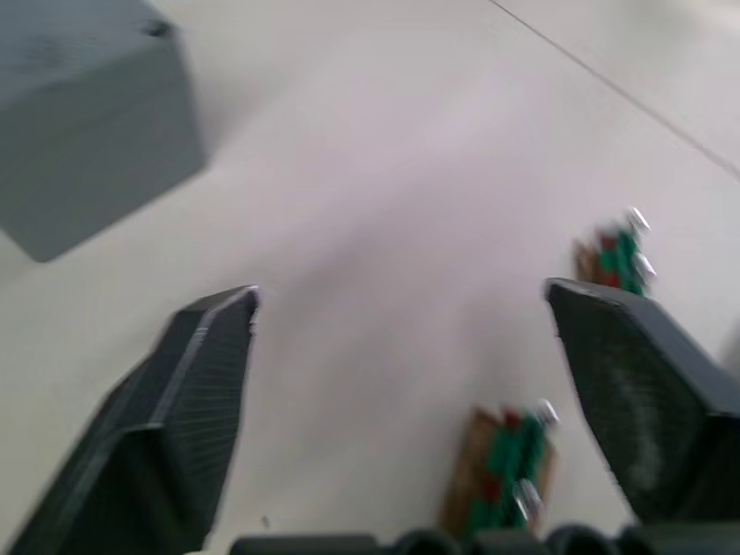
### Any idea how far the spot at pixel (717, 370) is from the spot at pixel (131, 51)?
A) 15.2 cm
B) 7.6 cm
A

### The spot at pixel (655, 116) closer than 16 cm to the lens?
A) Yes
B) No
B

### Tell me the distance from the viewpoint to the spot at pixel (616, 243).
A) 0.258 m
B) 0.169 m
B

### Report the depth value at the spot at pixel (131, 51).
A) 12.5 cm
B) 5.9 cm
A

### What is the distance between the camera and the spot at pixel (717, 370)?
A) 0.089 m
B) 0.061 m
B

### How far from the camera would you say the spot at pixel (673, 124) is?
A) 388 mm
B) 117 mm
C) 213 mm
C

